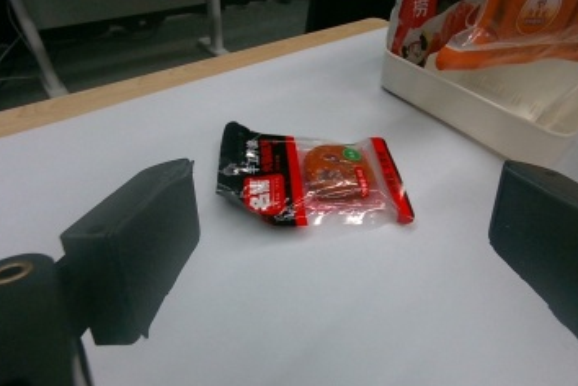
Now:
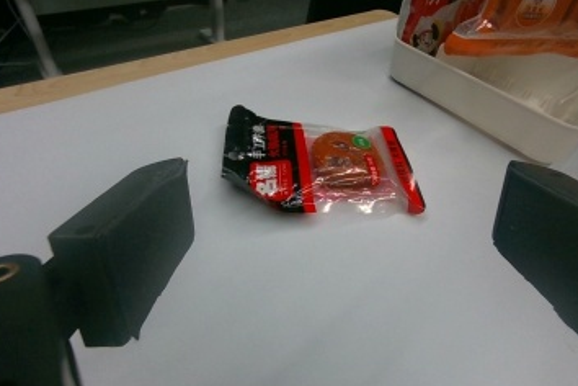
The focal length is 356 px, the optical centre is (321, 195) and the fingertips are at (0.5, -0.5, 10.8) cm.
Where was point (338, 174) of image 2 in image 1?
[329, 187]
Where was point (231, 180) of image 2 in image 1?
[225, 196]
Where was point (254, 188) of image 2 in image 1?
[247, 202]
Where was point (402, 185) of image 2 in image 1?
[392, 196]
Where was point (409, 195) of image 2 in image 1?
[398, 205]
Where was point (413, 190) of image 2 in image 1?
[403, 200]
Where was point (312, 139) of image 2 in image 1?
[304, 153]
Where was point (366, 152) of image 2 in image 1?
[356, 165]
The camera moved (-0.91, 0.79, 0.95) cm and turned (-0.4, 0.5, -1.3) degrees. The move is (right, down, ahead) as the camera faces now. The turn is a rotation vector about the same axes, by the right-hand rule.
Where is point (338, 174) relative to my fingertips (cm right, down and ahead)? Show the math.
In image 1: (329, 187)
Lens distortion: small
Corrected for the turn = (329, 187) rotated by (0.4, -0.5, 1.3) degrees = (326, 185)
Disparity in x = 326 - 338 = -12 px
Pixels from centre = 326 - 321 = 5 px
Depth = (focal length * move right - pixels from centre * move ahead) / disparity = (356 * (-0.91) - 5 * 0.95) / (-12) = (-323.96 - 4.75) / (-12) = -328.71 / (-12) = 27.4 cm
Right of the camera = (x - centre x) * depth / focal length = (338 - 321) * 27.4 / 356 = 1.3 cm
Down from the camera = (y - centre y) * depth / focal length = (174 - 195) * 27.4 / 356 = -1.6 cm
Offset = (right, down, depth) - fingertips = (1.3, -1.6, 27.4) - (0.5, -0.5, 10.8) = (0.8, -1.1, 16.6) cm
If I closed now, would that point be between the fingertips? no
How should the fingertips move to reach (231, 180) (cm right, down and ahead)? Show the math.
In image 1: (225, 196)
Lens distortion: small
Corrected for the turn = (225, 196) rotated by (0.4, -0.5, 1.3) degrees = (222, 191)
Disparity in y = 191 - 180 = 11 px
Pixels from centre = 191 - 195 = -4 px
Depth = (focal length * move down - pixels from centre * move ahead) / disparity = (356 * 0.79 - (-4) * 0.95) / 11 = (281.24 - (-3.8)) / 11 = 285.04 / 11 = 25.9 cm
Right of the camera = (x - centre x) * depth / focal length = (231 - 321) * 25.9 / 356 = -6.5 cm
Down from the camera = (y - centre y) * depth / focal length = (180 - 195) * 25.9 / 356 = -1.1 cm
Offset = (right, down, depth) - fingertips = (-6.5, -1.1, 25.9) - (0.5, -0.5, 10.8) = (-7.0, -0.6, 15.1) cm
If I closed now, would that point be between the fingertips? no
